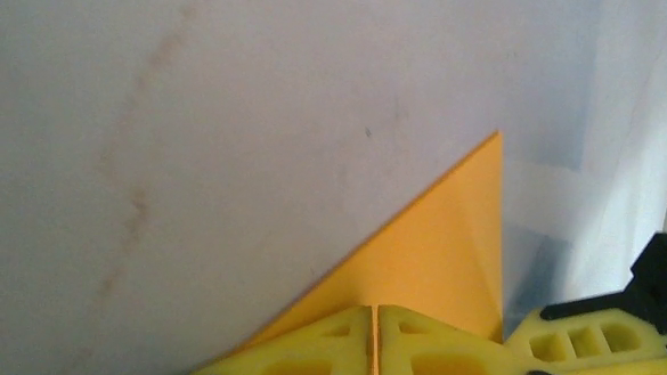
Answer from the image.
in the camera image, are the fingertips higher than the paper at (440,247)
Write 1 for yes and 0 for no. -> 0
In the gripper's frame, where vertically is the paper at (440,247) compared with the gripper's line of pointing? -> 0.1 cm up
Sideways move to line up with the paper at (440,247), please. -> 1.8 cm right
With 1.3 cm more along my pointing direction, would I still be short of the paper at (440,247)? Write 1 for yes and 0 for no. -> 1
